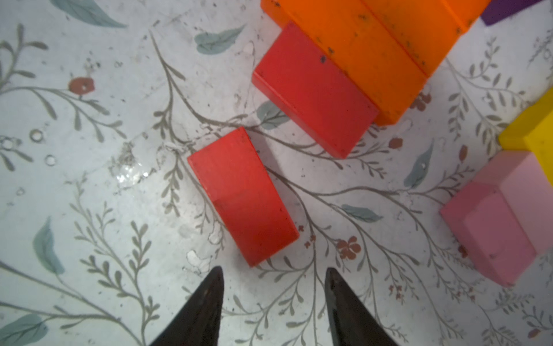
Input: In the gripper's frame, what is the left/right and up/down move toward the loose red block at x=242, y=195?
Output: 0.016 meters left, 0.036 meters up
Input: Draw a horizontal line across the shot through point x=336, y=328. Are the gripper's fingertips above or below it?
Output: Above
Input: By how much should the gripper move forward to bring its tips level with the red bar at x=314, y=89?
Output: 0.038 meters
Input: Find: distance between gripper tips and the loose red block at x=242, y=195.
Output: 0.042 meters
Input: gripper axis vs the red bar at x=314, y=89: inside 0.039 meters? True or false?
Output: False
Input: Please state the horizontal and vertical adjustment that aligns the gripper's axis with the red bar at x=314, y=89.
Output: 0.019 meters right, 0.078 meters up
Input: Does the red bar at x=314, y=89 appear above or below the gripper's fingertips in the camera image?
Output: Above
